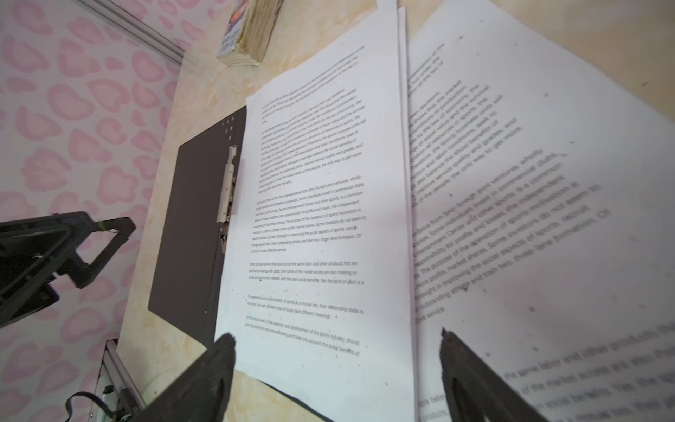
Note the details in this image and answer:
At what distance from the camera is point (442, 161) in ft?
0.505

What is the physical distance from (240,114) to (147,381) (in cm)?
42.6

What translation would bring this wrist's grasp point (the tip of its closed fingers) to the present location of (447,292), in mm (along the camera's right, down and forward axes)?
(66, -6, 44)

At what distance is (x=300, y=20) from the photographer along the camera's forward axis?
29.8 centimetres

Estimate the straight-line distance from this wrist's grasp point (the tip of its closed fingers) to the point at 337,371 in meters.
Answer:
0.095

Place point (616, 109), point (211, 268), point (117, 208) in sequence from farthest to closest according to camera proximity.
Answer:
point (117, 208)
point (211, 268)
point (616, 109)

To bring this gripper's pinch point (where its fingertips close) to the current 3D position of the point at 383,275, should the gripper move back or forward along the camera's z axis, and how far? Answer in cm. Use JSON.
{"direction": "forward", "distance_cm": 6.7}

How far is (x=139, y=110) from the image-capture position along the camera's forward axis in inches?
24.61

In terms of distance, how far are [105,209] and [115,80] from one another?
0.996 ft

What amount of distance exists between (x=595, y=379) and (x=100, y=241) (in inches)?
32.32

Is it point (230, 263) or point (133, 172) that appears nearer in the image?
point (230, 263)

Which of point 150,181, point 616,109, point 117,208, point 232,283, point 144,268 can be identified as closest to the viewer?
point 616,109

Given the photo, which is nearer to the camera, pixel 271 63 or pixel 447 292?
pixel 447 292

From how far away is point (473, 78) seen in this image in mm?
152

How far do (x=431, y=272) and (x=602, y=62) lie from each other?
12.9cm

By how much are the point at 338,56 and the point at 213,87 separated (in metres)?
0.323

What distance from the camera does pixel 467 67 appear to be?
15.5 centimetres

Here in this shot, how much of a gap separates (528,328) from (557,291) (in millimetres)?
21

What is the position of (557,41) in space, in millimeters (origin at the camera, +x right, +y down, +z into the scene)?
(120, -86, 128)

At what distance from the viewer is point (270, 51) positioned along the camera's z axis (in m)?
0.330

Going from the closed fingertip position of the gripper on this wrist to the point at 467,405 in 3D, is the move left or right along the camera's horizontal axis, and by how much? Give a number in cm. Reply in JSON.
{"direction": "right", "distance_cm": 4.5}

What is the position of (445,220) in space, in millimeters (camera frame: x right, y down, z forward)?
(68, 5, 146)

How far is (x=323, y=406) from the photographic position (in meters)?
0.172

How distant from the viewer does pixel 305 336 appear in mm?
194

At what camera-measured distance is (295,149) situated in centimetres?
24.8

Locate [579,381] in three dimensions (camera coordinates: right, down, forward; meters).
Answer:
(0.104, 0.068, 0.100)
